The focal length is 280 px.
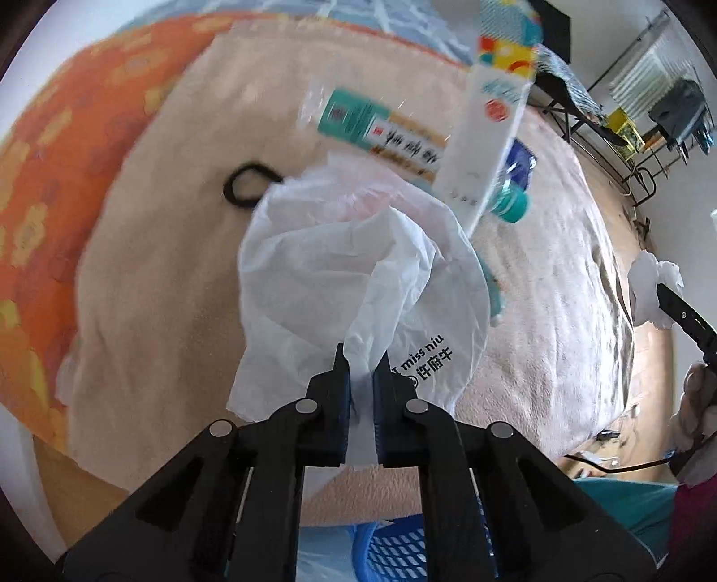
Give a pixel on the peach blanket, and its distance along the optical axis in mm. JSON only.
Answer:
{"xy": [157, 269], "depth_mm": 131}

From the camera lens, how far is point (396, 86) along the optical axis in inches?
9.87

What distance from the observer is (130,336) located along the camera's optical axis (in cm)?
11.6

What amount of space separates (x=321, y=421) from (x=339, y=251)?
0.076 meters

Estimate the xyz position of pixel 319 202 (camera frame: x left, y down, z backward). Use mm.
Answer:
(20, -41, -136)

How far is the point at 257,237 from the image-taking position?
0.129 metres

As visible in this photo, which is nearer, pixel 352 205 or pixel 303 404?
pixel 303 404

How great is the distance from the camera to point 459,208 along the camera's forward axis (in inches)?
6.73

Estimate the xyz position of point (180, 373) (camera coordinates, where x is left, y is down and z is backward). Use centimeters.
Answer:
(9.7, 4.9, -12.2)

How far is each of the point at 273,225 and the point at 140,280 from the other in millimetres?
91

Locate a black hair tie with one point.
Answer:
(246, 185)

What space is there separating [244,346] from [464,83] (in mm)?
429

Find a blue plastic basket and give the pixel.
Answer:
(394, 550)

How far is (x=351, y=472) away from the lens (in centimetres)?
13.4

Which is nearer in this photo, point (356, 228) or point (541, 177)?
point (356, 228)

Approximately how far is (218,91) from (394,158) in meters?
0.181

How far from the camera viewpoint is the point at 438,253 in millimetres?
146

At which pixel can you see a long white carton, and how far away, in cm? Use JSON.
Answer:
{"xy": [488, 129], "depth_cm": 14.3}

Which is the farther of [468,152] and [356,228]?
[468,152]

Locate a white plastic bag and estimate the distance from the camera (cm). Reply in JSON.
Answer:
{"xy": [358, 277], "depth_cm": 12.4}

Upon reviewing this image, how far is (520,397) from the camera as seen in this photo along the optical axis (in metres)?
0.180

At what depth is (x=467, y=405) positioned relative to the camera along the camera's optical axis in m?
0.166
